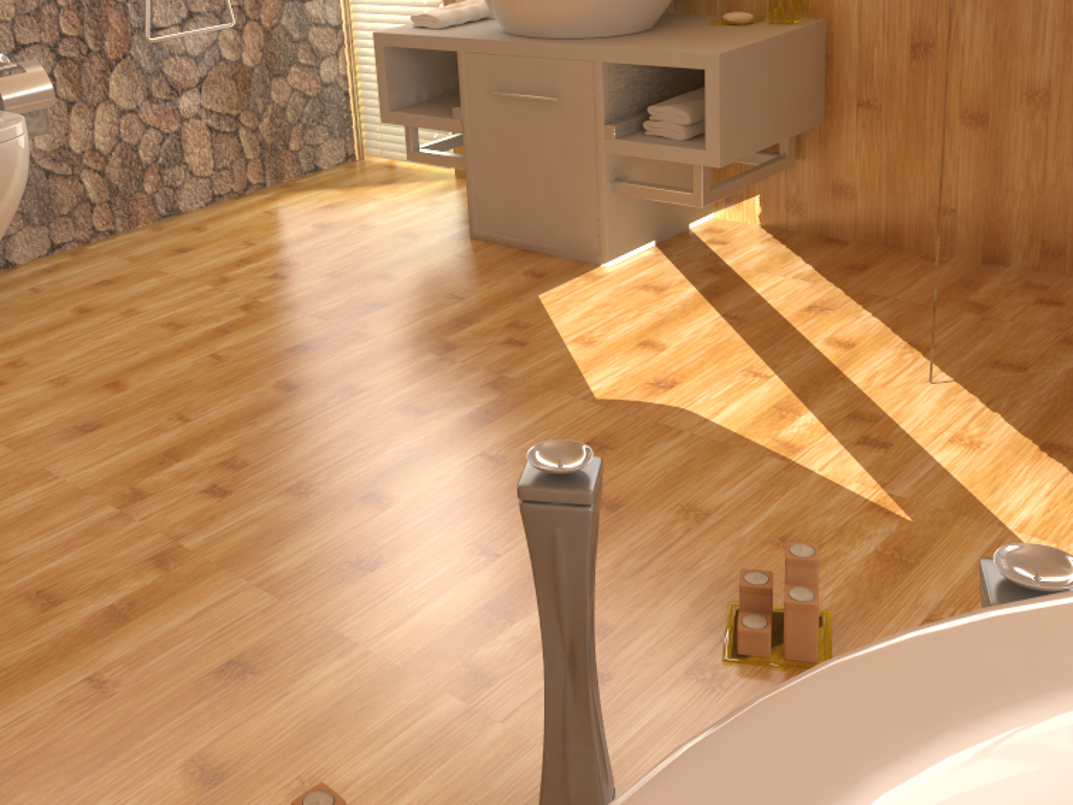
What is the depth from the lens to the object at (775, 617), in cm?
171.6
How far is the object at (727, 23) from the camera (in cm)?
322.3
